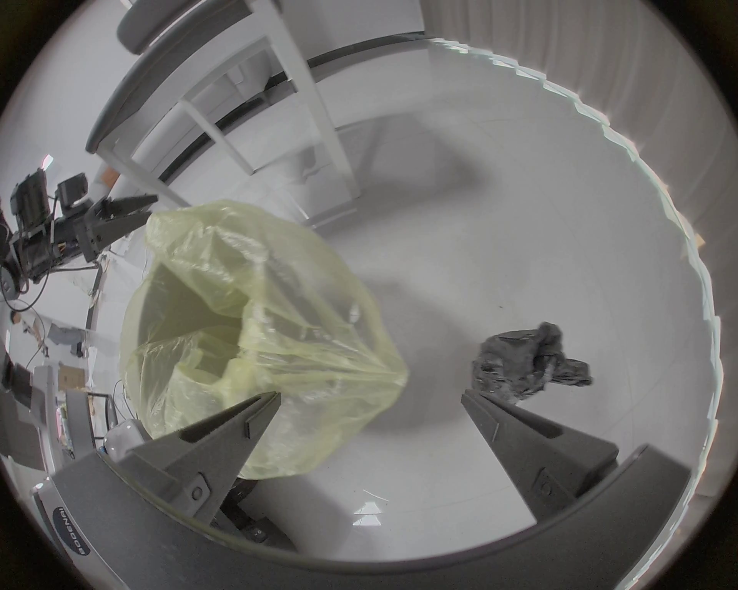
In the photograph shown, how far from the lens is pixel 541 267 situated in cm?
28.1

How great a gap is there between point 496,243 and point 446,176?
0.190m

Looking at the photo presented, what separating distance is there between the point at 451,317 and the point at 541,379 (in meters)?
0.181

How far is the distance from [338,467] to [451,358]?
262mm

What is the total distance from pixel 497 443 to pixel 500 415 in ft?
0.046

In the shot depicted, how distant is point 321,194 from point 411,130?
323 mm

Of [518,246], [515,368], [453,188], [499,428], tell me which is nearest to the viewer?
[499,428]

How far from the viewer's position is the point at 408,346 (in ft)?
1.001

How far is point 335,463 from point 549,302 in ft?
1.465

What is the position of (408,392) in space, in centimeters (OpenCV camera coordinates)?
(6.2, 14.9, 28.5)

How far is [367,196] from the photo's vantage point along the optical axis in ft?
1.367

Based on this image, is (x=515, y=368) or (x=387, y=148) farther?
(x=387, y=148)

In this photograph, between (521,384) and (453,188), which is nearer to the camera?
(521,384)

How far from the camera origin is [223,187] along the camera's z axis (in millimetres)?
647

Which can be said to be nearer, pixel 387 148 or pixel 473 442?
pixel 473 442

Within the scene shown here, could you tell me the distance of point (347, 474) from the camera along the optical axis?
0.261 m

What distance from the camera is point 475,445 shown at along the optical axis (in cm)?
23.2

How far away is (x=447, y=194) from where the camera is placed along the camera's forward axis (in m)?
0.367

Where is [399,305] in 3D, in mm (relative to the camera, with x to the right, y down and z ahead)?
(52, 16, 328)

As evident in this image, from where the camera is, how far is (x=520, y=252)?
0.298m

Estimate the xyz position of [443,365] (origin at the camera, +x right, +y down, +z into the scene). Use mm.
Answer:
(114, 106, 283)

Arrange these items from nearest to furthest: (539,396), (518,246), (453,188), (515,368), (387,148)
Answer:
(515,368), (539,396), (518,246), (453,188), (387,148)

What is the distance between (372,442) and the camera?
27.1 centimetres
